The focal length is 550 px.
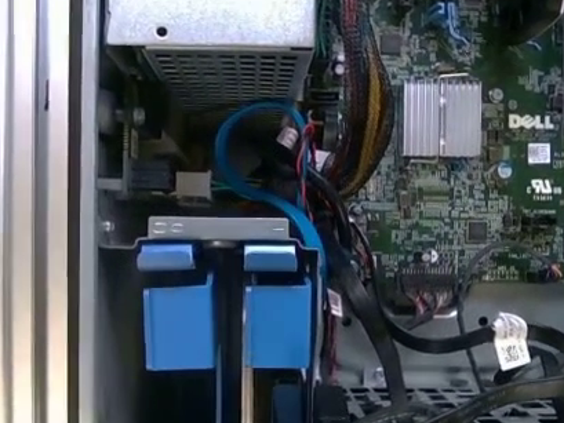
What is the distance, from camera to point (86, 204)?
158 millimetres

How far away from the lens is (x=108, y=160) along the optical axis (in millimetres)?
179

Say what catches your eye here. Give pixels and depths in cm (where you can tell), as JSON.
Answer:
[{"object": "motherboard", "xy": [510, 137], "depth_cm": 31.5}, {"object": "thin blue cable", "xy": [224, 148]}, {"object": "grey metal cage", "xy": [222, 229], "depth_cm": 17.0}]

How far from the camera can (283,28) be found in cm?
16.5

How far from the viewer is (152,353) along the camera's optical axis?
167 mm

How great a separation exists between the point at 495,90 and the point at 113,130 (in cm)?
22.3

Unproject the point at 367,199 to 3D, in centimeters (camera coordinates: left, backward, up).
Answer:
(-4.8, -30.9, 0.7)

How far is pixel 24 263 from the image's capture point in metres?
0.319

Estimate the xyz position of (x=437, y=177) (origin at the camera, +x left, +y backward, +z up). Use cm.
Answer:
(-8.8, -31.2, 1.9)

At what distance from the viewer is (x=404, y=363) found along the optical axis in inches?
12.54

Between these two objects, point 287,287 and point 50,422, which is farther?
point 50,422

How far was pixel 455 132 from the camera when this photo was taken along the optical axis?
0.307m

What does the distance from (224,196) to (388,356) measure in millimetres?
94

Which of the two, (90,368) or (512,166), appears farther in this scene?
(512,166)

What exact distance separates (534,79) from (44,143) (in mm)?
287

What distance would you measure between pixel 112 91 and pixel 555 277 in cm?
25.8

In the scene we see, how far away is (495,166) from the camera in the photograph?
1.027 feet

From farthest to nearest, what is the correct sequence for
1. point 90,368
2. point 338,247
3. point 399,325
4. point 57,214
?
1. point 57,214
2. point 399,325
3. point 338,247
4. point 90,368
